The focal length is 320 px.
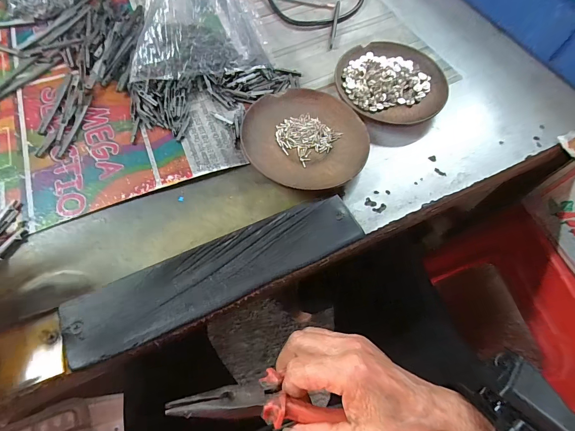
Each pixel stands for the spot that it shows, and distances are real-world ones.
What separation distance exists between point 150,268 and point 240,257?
0.07 metres

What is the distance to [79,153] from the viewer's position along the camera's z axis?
0.973 ft

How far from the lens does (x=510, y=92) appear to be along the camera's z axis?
35.3cm

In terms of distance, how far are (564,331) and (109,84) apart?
24.71 inches

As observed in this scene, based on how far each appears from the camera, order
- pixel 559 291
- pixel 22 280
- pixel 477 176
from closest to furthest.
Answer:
pixel 22 280
pixel 477 176
pixel 559 291

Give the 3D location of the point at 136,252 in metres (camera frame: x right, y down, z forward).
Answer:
(-0.119, 0.029, 0.254)

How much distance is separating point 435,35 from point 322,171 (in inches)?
10.07

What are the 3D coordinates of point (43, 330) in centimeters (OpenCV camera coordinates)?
(-17.2, 8.1, 22.7)

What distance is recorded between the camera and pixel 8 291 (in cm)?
23.5

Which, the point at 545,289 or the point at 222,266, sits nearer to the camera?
the point at 222,266

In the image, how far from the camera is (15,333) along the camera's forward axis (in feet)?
0.74

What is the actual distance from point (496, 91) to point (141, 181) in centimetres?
38.3

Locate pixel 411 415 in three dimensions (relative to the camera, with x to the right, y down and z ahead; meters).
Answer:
(0.079, 0.128, 0.205)

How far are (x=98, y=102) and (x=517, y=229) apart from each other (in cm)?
56.1

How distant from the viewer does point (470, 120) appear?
1.112ft

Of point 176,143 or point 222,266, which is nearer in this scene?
point 222,266

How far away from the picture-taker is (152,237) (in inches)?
10.26

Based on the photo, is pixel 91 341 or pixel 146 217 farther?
pixel 146 217

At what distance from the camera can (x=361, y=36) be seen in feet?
1.27

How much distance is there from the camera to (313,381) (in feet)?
0.70

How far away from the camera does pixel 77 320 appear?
0.22 metres

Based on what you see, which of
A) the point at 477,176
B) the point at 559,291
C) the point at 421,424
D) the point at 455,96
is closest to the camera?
the point at 421,424

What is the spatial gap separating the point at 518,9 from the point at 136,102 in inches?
17.35
